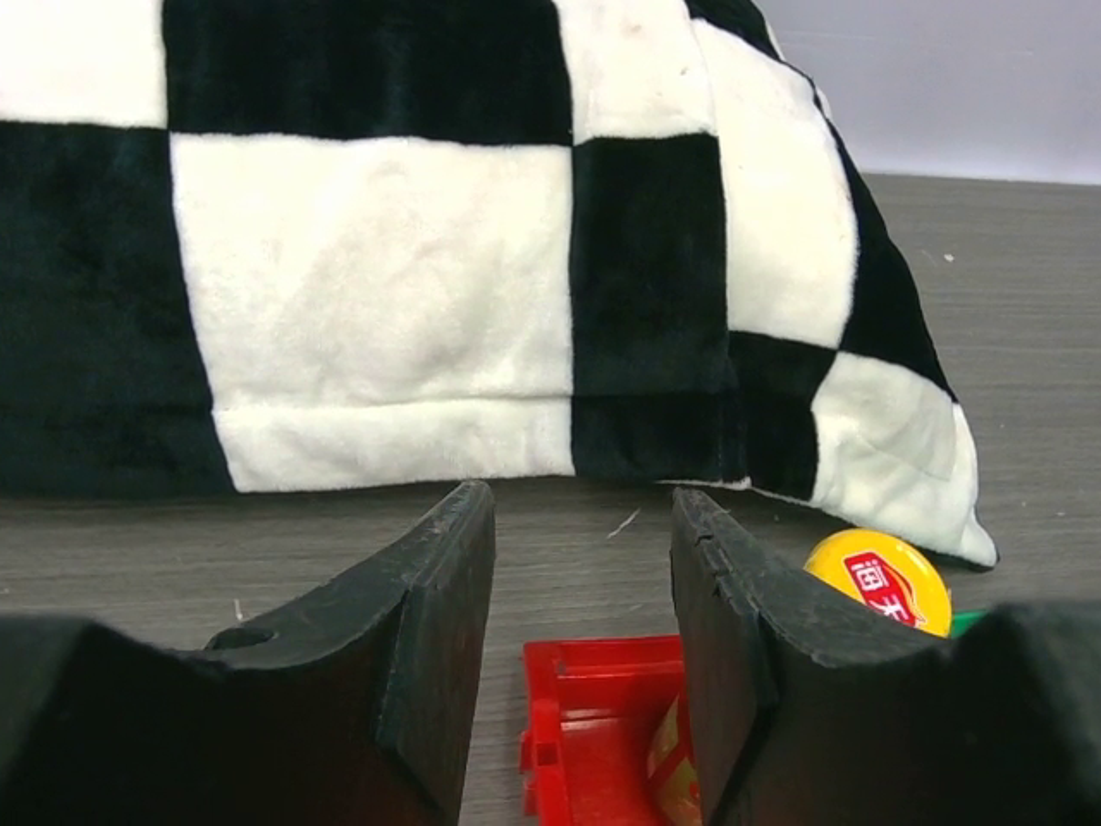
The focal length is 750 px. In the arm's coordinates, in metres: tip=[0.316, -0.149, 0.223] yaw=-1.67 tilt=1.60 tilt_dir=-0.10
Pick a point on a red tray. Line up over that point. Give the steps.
Red tray: pixel (606, 684)
Spot straight below the gripper: (529, 732)
Gap right in the picture ≈ 0.032 m
Gap up in the picture ≈ 0.032 m
Picture right, in the arm's axes = (cos(yaw), sin(yaw)) = (cos(-1.67), sin(-1.67)) = (-0.099, -0.995)
Picture up, in the arm's axes = (-sin(yaw), cos(yaw)) = (0.995, -0.099)
Move = gap right × picture right + gap up × picture up = 0.032 × (-0.099, -0.995) + 0.032 × (0.995, -0.099) = (0.029, -0.035) m
New position = tip + move = (0.316, -0.149) + (0.029, -0.035) = (0.345, -0.184) m
Length of the move = √(0.029² + (-0.035)²) = 0.045 m
Lined up before the move (within 0.02 m)? 0.045 ≥ 0.02, so no
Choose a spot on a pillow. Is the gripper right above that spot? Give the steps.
Pillow: pixel (296, 245)
Spot straight below the gripper: (529, 732)
Gap right in the picture ≈ -0.100 m
Gap up in the picture ≈ 0.144 m
Picture right, in the arm's axes = (cos(yaw), sin(yaw)) = (cos(-1.67), sin(-1.67)) = (-0.099, -0.995)
Picture up, in the arm's axes = (-sin(yaw), cos(yaw)) = (0.995, -0.099)
Move = gap right × picture right + gap up × picture up = -0.100 × (-0.099, -0.995) + 0.144 × (0.995, -0.099) = (0.153, 0.085) m
New position = tip + move = (0.316, -0.149) + (0.153, 0.085) = (0.469, -0.064) m
Length of the move = √(0.153² + 0.085²) = 0.175 m
Lined up (within 0.02 m)? 0.175 ≥ 0.02, so no
